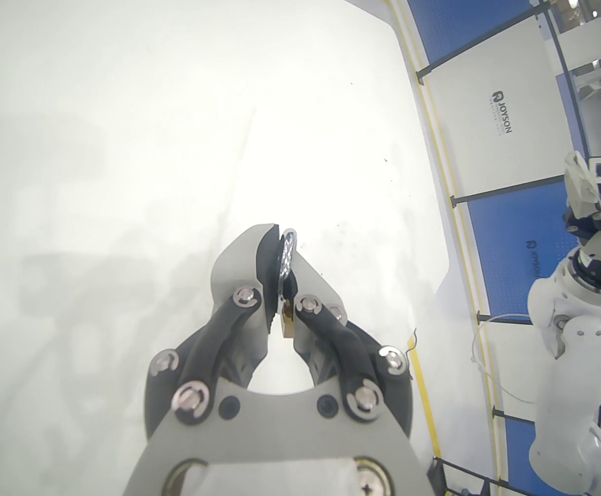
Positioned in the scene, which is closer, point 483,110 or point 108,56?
point 108,56

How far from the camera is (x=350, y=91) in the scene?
1.178ft

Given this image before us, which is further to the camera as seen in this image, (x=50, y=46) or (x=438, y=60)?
(x=438, y=60)

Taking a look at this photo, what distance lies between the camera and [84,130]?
0.448ft

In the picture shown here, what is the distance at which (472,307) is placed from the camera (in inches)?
117.66

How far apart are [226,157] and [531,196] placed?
10.340ft

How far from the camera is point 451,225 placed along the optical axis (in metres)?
2.74

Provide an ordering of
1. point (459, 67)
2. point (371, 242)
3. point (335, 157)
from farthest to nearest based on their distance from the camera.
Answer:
point (459, 67) > point (371, 242) > point (335, 157)

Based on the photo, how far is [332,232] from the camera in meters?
0.30

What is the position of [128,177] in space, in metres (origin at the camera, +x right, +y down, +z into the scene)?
(-0.119, -0.049, 0.153)

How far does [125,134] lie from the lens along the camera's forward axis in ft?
0.50

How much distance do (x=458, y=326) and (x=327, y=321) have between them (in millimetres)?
3084

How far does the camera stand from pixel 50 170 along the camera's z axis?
124 mm

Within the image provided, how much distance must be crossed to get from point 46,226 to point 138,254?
5.2 centimetres

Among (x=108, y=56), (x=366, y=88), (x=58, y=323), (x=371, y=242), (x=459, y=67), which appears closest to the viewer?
(x=58, y=323)

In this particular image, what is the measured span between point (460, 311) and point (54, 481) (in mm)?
3256

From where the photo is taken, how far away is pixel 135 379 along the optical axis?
0.15 meters

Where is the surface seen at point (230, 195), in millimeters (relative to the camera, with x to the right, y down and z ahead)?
(-62, -46, 206)

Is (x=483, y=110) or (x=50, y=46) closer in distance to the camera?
(x=50, y=46)

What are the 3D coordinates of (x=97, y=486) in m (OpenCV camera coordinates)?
(-0.128, 0.152, 0.126)

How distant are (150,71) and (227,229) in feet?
0.45

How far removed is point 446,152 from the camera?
2.62m

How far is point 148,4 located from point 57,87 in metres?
0.11
